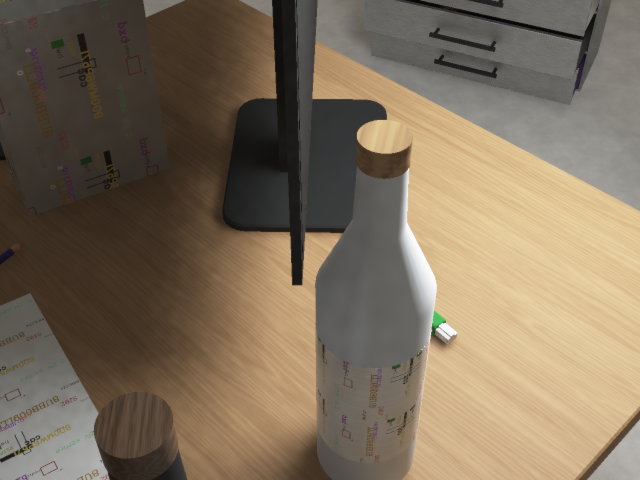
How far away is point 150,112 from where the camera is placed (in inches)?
33.71

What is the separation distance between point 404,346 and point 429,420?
0.590ft

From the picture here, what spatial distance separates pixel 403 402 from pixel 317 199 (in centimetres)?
33.5

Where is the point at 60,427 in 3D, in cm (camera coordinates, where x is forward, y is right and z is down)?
(67.8, -20.6, 14.9)

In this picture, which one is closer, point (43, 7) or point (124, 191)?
point (43, 7)

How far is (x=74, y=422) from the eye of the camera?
2.235ft

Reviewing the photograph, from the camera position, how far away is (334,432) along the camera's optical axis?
59.8 centimetres

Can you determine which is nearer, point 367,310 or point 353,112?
point 367,310

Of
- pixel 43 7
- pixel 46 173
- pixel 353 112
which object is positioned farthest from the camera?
pixel 353 112

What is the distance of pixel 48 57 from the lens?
763 mm

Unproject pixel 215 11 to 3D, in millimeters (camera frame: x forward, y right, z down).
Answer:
(1158, -142, -311)

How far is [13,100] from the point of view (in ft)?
2.53

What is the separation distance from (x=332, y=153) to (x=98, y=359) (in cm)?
33.8

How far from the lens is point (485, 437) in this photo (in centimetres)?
67.0

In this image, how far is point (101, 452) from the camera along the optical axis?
32.0 cm

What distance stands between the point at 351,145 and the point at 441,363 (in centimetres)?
29.8

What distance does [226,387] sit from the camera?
0.71 m
